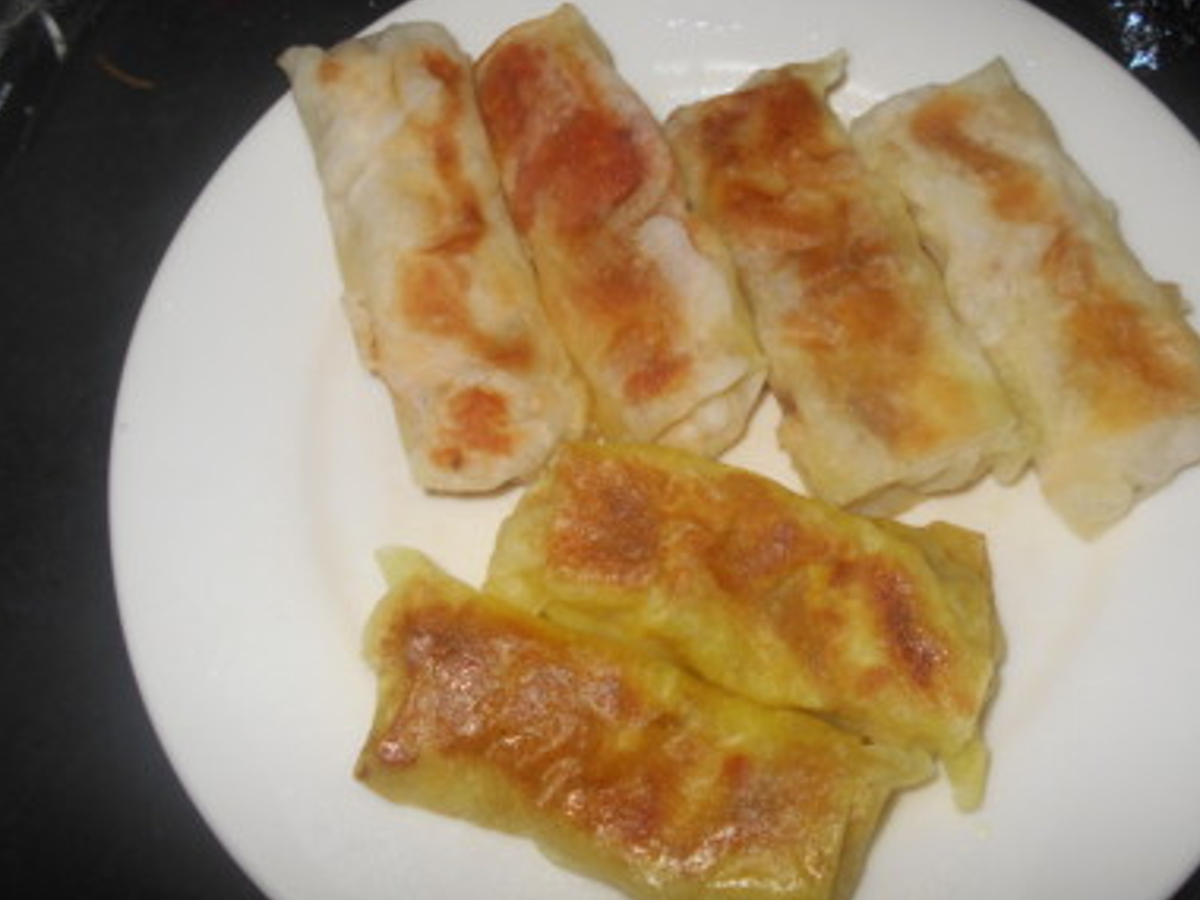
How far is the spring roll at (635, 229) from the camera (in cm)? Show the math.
Endpoints: (523, 22), (713, 457)
Physical size ≈ 11.2 cm
Apparent size = √((713 - 523)² + (457 - 22)²) = 475 px
Focal length ≈ 1070 px
Depth = focal length × physical size / apparent size = 1070 × 11.2 / 475 = 25.2 cm
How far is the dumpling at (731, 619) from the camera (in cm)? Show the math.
Endpoints: (498, 532), (987, 759)
Physical size ≈ 11.7 cm
Apparent size = √((987 - 498)² + (759 - 532)²) = 539 px
Depth = focal length × physical size / apparent size = 1070 × 11.7 / 539 = 23.2 cm
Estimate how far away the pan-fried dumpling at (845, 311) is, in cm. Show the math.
Endpoints: (747, 82), (932, 496)
Physical size ≈ 10.7 cm
Apparent size = √((932 - 747)² + (496 - 82)²) = 453 px
Depth = focal length × physical size / apparent size = 1070 × 10.7 / 453 = 25.3 cm
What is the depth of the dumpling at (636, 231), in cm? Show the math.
Endpoints: (522, 22), (710, 457)
Physical size ≈ 11.1 cm
Apparent size = √((710 - 522)² + (457 - 22)²) = 474 px
Depth = focal length × physical size / apparent size = 1070 × 11.1 / 474 = 25.1 cm
